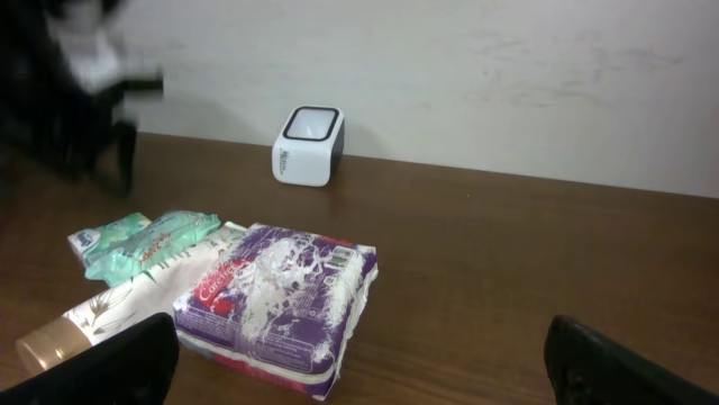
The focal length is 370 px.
[INFO] point (362, 271) observed depth (m): 0.308
[INFO] depth order point (509, 228) vs point (672, 187) - farther: point (672, 187)
[INFO] point (340, 123) to point (362, 271) straight line (m): 0.323
[INFO] Distance (point (546, 107), point (672, 187)) (m): 0.226
[INFO] point (411, 294) range from camera (m): 0.352
[INFO] point (166, 287)–point (509, 228) distance (m): 0.382
[INFO] larger camera distance point (546, 107) or point (166, 287): point (546, 107)
[INFO] depth of point (340, 123) (m): 0.573
